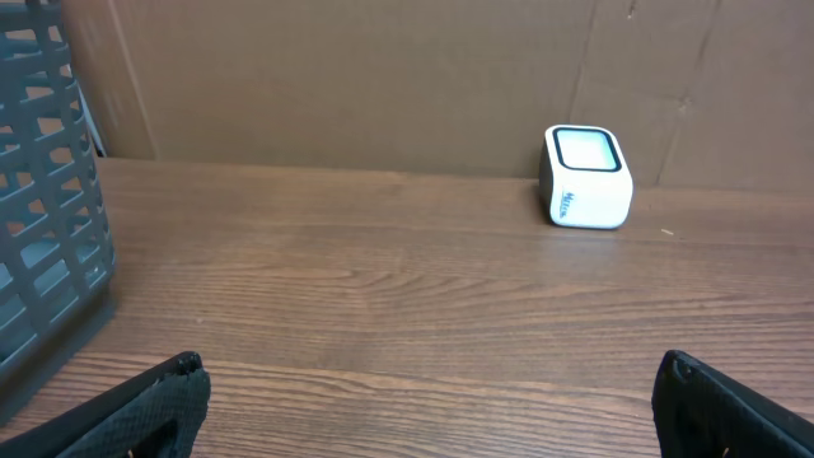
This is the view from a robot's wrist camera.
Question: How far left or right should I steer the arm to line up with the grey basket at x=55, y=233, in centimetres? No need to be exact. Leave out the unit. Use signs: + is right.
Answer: -23

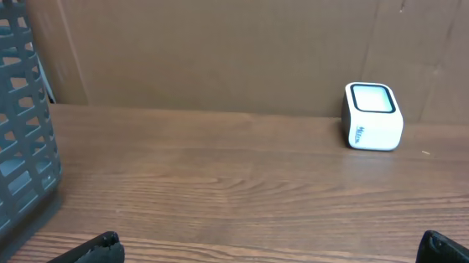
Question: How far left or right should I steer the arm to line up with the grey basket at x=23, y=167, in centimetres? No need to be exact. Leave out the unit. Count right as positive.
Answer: -23

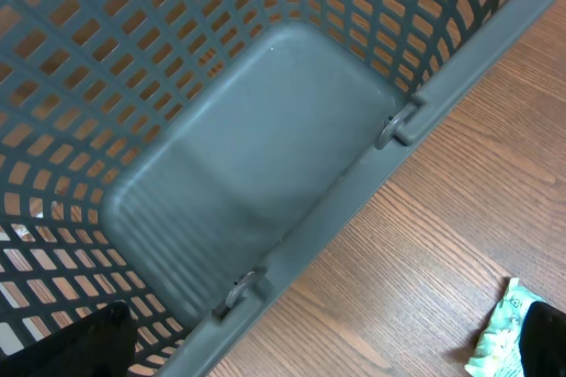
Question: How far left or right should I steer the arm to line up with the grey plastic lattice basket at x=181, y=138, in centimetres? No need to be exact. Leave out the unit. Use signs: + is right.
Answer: -16

